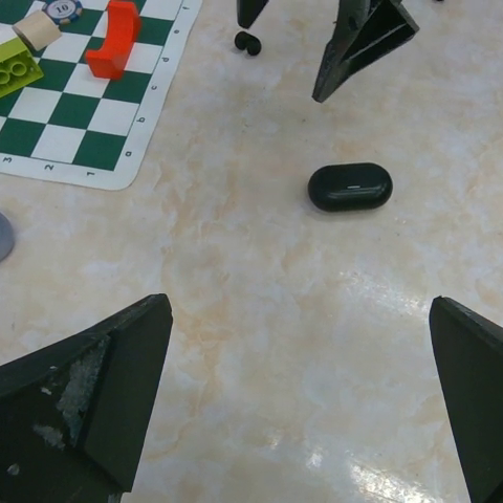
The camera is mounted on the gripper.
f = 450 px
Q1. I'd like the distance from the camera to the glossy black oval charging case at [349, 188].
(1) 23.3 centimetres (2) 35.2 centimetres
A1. 2

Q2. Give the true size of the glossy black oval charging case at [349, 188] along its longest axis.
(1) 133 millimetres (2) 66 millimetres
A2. 2

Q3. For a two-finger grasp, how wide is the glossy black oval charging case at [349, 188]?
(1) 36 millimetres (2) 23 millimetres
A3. 1

